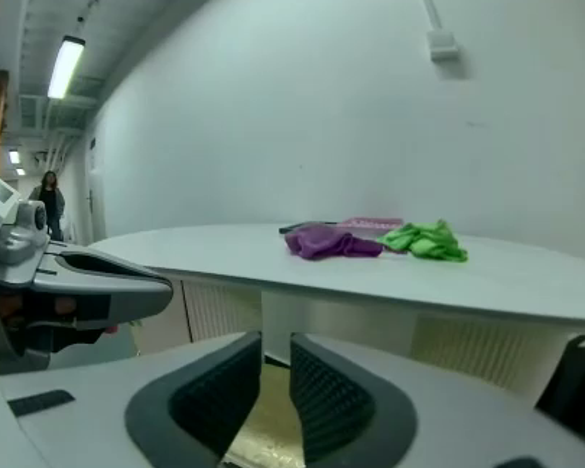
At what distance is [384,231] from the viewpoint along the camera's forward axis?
1.545ft

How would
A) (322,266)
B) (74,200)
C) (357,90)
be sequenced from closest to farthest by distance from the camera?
(322,266), (357,90), (74,200)

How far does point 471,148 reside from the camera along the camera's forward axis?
50.9cm

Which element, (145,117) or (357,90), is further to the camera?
(145,117)

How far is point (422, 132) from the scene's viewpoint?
22.46 inches

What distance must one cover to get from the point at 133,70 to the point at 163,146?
111.0 centimetres

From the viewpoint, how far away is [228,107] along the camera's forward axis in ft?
2.97

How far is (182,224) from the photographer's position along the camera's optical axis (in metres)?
1.19

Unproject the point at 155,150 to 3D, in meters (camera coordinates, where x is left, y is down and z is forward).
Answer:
(0.923, -0.564, 1.266)

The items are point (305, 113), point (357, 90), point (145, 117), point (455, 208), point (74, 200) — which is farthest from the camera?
point (74, 200)

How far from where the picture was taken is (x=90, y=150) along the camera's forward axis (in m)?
2.21

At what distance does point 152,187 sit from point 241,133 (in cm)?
88.2

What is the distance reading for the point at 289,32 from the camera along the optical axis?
27.81 inches

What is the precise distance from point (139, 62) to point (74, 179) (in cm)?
322.3

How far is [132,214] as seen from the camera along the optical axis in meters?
1.57

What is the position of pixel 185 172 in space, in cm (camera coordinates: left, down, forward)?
(59.6, -34.5, 111.8)

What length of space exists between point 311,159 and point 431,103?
428mm

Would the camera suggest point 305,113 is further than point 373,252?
Yes

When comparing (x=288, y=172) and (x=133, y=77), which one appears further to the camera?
(x=133, y=77)

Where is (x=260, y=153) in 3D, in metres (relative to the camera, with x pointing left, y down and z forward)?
(0.127, -0.328, 0.855)

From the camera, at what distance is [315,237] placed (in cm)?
35.7

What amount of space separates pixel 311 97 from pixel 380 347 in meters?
0.94

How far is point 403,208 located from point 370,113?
0.32 metres
